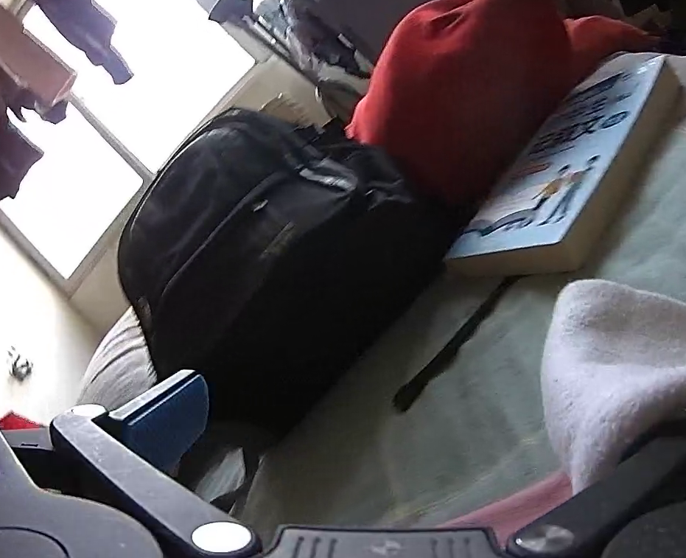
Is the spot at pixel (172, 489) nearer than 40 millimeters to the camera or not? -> no
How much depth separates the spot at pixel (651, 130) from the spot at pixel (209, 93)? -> 1944 millimeters
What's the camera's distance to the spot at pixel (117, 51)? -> 2062 millimeters
